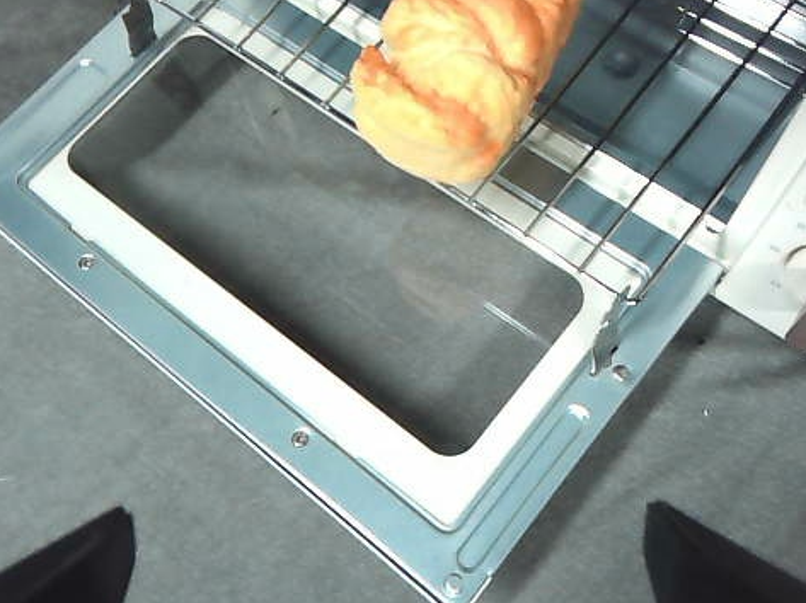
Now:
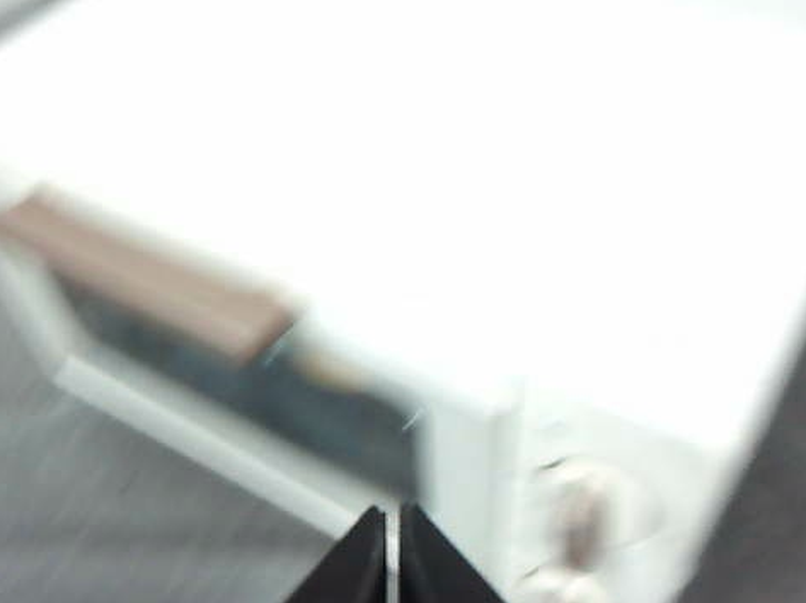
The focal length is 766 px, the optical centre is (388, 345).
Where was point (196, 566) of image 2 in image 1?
[360, 212]
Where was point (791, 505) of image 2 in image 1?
out of view
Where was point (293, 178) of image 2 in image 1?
out of view
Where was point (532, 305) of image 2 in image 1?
out of view
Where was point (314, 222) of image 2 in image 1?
out of view
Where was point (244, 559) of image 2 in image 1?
[413, 210]
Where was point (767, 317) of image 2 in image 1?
out of view
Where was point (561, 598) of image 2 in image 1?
out of view
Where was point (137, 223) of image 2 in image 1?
out of view
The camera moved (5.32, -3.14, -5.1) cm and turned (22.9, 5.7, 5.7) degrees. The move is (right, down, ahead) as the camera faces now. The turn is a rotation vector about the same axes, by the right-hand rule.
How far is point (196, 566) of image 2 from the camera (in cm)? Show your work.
Match in image 1: (360, 212)
Lens distortion: small
Corrected for the turn = (360, 212) rotated by (-22.9, -5.7, -5.7) degrees = (284, 530)
Shift in x = 284 - 196 = 88 px
Pixels from centre = 284 - 388 = -104 px
Depth = (focal length * move right - pixels from centre * move ahead) / shift = (766 * 5.32 - (-104) * (-5.1)) / 88 = (4075.12 - 530.4) / 88 = 3544.72 / 88 = 40.3 cm
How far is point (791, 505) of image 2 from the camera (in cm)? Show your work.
Match in image 1: out of view, so can't triangulate
Depth ≈ 40.8 cm
